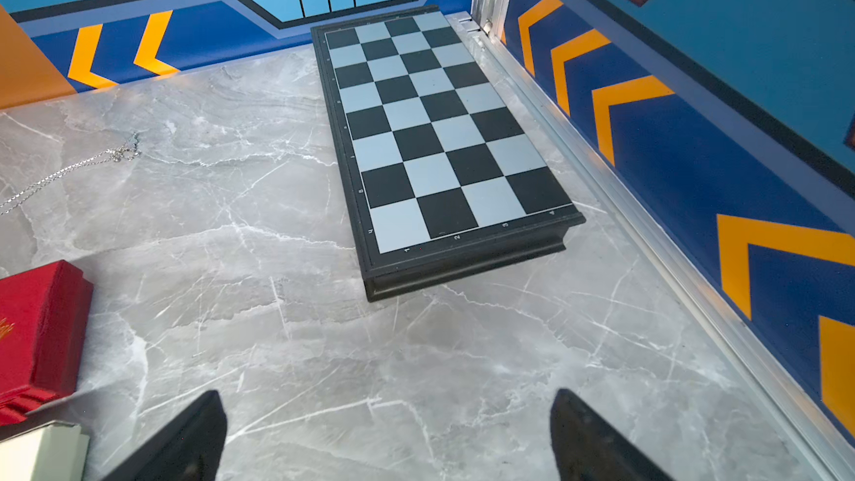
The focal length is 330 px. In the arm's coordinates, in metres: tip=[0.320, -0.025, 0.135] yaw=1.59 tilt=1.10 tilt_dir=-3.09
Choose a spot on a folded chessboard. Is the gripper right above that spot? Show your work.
Folded chessboard: pixel (434, 137)
Spot straight below the gripper: (401, 444)
Gap right in the picture ≈ 0.034 m
Gap up in the picture ≈ 0.201 m
Picture right, in the arm's axes = (cos(yaw), sin(yaw)) = (cos(1.59), sin(1.59)) = (-0.019, 1.000)
Picture up, in the arm's axes = (-sin(yaw), cos(yaw)) = (-1.000, -0.019)
Move = gap right * picture right + gap up * picture up = 0.034 * (-0.019, 1.000) + 0.201 * (-1.000, -0.019) = (-0.202, 0.030) m
Goal = tip + move = (0.320, -0.025) + (-0.202, 0.030) = (0.118, 0.005) m
Length of the move = sqrt((-0.202)^2 + 0.030^2) = 0.204 m
Lined up (within 0.02 m)? 0.204 >= 0.02, so no
